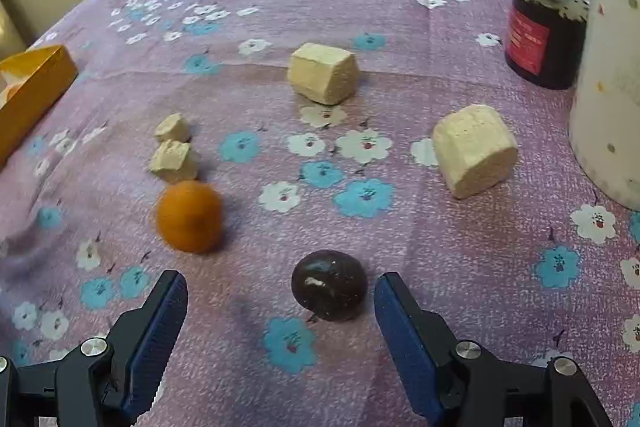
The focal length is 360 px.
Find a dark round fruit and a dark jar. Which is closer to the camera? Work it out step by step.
Dark round fruit: at (329, 285), depth ~ 12.1 cm
Dark jar: at (544, 39), depth ~ 15.4 cm
Compare the depths: 12.1 < 15.4
Closer to the camera: dark round fruit
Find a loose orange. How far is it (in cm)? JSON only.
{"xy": [188, 215], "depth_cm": 14.8}
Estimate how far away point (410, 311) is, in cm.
8.9
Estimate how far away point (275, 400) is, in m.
0.12
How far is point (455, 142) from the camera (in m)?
0.14
